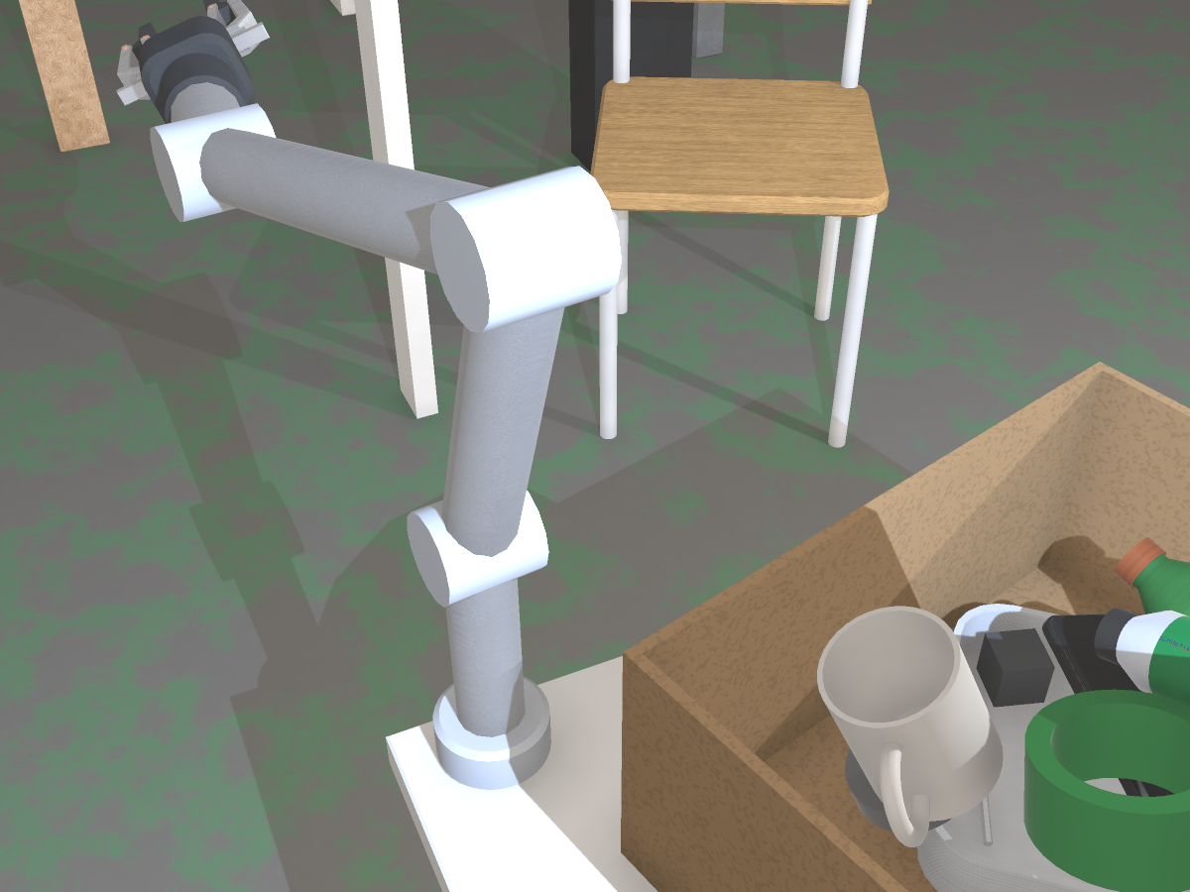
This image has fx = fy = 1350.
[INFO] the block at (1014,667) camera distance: 33 inches
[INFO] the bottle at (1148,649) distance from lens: 28 inches
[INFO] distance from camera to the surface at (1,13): 148 inches
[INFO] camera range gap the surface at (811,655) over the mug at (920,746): 5 inches
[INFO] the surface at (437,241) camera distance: 22 inches
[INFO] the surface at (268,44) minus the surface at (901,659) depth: 111 inches
